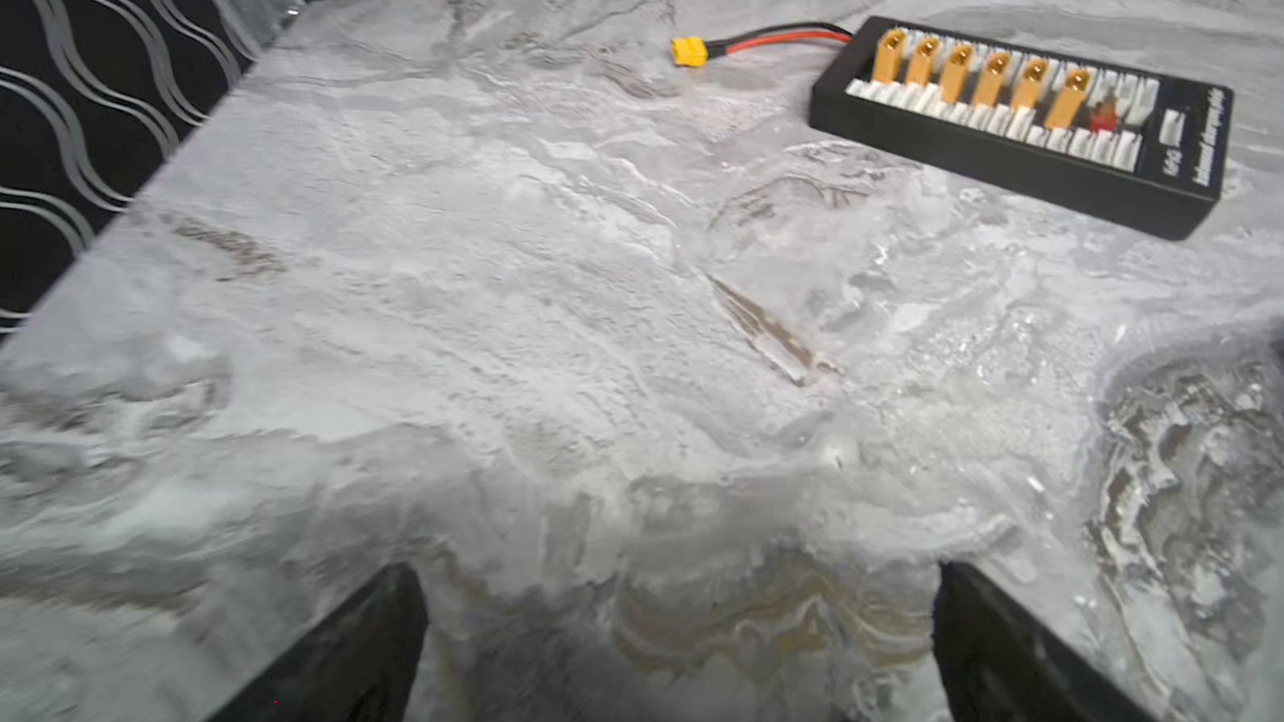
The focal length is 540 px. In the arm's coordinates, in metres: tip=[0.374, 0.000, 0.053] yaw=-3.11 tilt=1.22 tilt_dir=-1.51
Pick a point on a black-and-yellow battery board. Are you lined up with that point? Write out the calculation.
Black-and-yellow battery board: pixel (1017, 122)
Spot straight below the gripper: (696, 656)
Error right in the picture ≈ 0.129 m
Error up in the picture ≈ 0.160 m
Picture right, in the arm's axes = (cos(yaw), sin(yaw)) = (cos(-3.11), sin(-3.11)) = (-1.000, -0.032)
Picture up, in the arm's axes = (-sin(yaw), cos(yaw)) = (0.032, -1.000)
Move = error right × picture right + error up × picture up = 0.129 × (-1.000, -0.032) + 0.160 × (0.032, -1.000) = (-0.124, -0.164) m
Target = tip + move = (0.374, 0.000) + (-0.124, -0.164) = (0.250, -0.164) m
Length of the move = √((-0.124)² + (-0.164)²) = 0.206 m
Lined up (within 0.02 m)? 0.206 ≥ 0.02, so no
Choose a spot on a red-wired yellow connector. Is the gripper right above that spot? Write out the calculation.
Red-wired yellow connector: pixel (688, 50)
Spot straight below the gripper: (696, 656)
Error right in the picture ≈ 0.002 m
Error up in the picture ≈ 0.251 m
Picture right, in the arm's axes = (cos(yaw), sin(yaw)) = (cos(-3.11), sin(-3.11)) = (-1.000, -0.032)
Picture up, in the arm's axes = (-sin(yaw), cos(yaw)) = (0.032, -1.000)
Move = error right × picture right + error up × picture up = 0.002 × (-1.000, -0.032) + 0.251 × (0.032, -1.000) = (0.006, -0.251) m
Target = tip + move = (0.374, 0.000) + (0.006, -0.251) = (0.380, -0.251) m
Length of the move = √(0.006² + (-0.251)²) = 0.251 m
Lined up (within 0.02 m)? 0.251 ≥ 0.02, so no
